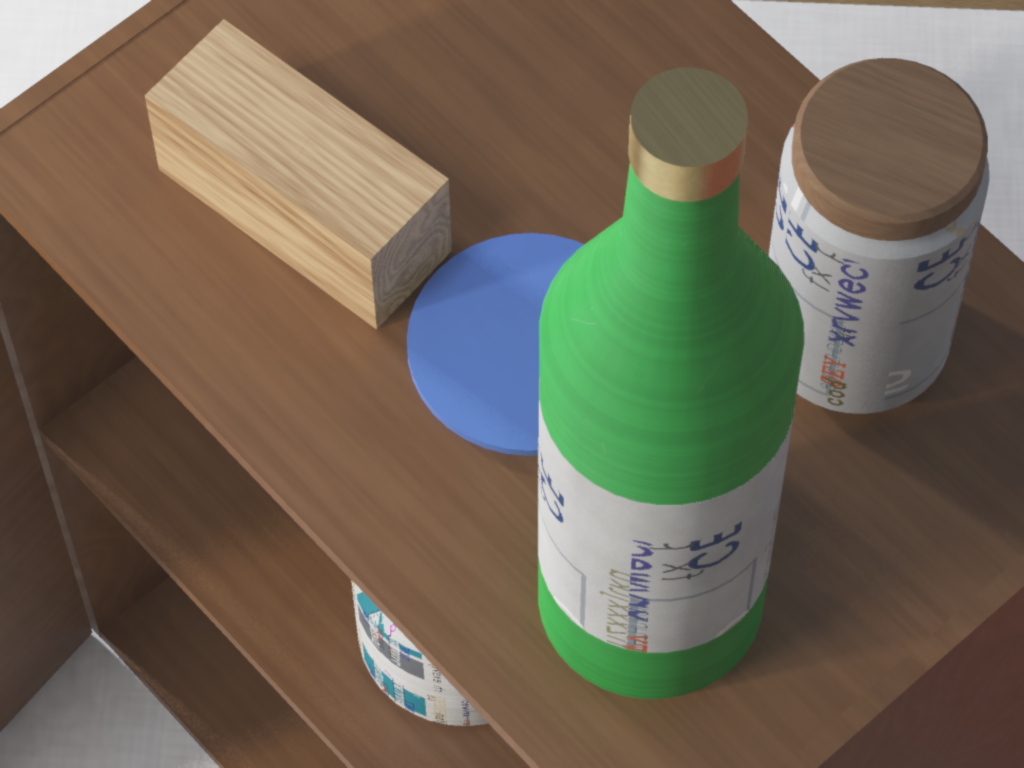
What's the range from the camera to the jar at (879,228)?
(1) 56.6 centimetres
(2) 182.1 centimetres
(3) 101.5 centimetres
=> (3)
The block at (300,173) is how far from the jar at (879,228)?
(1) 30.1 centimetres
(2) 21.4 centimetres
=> (2)
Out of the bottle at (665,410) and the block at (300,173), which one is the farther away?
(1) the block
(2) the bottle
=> (1)
